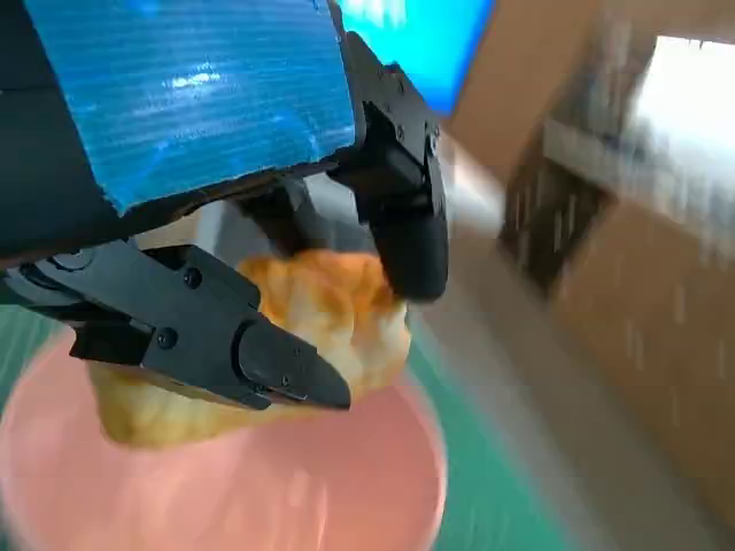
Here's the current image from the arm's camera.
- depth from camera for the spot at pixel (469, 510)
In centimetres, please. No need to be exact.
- 32 centimetres
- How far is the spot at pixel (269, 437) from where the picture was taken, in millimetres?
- 267 millimetres
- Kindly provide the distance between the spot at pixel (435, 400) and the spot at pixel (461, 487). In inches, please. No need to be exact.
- 4 inches
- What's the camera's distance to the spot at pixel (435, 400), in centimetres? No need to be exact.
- 41 centimetres
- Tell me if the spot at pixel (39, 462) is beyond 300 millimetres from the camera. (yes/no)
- No
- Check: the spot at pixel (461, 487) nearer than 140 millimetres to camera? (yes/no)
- No
